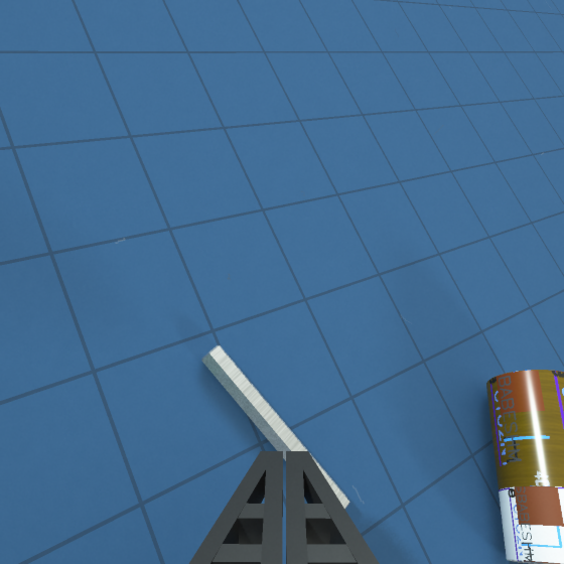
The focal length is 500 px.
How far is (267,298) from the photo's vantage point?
0.143m

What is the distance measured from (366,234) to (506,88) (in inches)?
5.69

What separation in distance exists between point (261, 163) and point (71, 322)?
0.079 m

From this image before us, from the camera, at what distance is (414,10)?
24.5 cm

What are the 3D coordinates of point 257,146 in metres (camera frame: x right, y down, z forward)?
(-0.008, -0.045, 0.165)

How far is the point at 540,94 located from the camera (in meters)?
0.267

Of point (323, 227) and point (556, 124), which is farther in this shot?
point (556, 124)

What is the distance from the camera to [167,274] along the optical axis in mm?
133

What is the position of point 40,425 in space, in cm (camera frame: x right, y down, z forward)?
(-5.1, 3.0, 10.6)

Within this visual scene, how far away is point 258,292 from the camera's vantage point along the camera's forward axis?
0.142 meters

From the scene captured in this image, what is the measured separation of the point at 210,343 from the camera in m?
0.130

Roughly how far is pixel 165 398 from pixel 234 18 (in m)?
0.142

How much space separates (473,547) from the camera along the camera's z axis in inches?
5.48

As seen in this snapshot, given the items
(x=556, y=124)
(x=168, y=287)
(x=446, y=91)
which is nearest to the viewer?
(x=168, y=287)

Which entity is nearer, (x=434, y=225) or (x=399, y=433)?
(x=399, y=433)

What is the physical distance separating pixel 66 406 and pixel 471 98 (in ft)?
0.713

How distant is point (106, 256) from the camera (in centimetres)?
12.7
